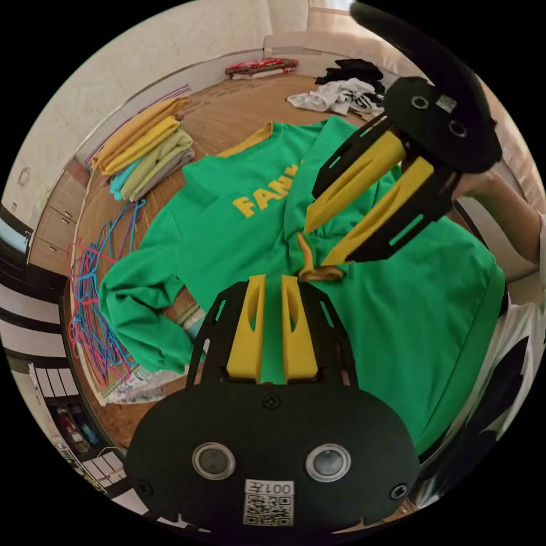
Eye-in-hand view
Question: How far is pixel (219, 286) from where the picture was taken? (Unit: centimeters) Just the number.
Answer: 22.2

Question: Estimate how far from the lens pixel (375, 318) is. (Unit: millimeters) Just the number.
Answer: 197

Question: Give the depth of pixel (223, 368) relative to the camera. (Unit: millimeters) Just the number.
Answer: 63

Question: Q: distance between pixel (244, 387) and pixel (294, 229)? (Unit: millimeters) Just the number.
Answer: 222

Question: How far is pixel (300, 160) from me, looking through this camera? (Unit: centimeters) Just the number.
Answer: 29.2

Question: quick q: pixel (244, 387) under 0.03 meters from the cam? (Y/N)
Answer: N.

